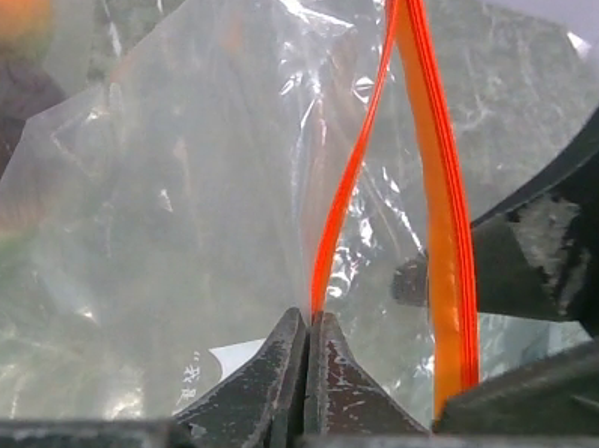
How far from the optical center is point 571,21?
32.86 inches

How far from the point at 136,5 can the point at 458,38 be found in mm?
379

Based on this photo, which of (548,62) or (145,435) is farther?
(548,62)

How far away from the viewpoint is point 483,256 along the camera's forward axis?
0.683 feet

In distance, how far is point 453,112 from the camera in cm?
61.8

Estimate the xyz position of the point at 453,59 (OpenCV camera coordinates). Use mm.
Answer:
(176, -187, 670)

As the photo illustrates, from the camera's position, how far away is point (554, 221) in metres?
0.204

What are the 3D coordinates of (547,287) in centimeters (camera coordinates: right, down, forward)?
(9.3, 2.4, 21.4)

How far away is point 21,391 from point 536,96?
0.639m

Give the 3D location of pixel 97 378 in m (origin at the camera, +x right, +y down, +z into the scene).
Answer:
(-0.115, 0.088, 0.339)

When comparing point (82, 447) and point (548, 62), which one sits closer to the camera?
point (82, 447)

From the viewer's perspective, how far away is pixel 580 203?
0.202 meters

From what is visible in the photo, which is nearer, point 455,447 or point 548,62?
point 455,447

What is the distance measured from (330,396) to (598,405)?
0.267 ft

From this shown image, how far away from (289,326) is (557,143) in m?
0.640

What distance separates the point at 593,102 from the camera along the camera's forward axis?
770 mm

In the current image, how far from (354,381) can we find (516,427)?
0.063 m

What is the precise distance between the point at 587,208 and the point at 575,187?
0.010 m

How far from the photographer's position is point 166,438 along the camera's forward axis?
36 mm

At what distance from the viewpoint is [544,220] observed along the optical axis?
8.01 inches

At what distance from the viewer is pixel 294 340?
0.404 feet
